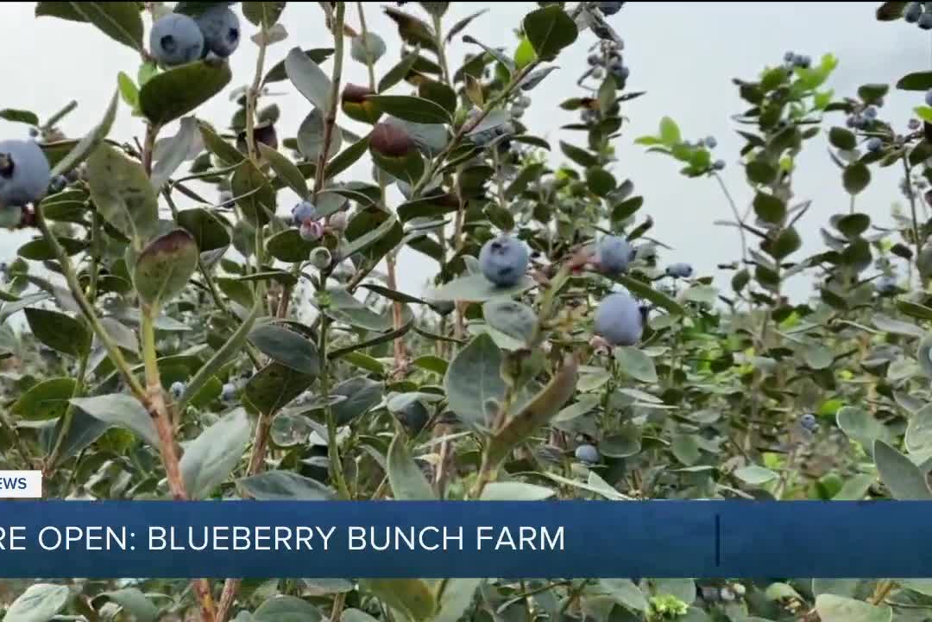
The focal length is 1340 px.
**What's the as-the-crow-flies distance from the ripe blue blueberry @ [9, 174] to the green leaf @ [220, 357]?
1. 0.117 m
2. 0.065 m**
2.

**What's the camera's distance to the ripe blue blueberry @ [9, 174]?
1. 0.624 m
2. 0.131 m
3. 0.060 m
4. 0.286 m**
4.

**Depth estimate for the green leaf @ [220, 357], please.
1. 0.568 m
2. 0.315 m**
2.

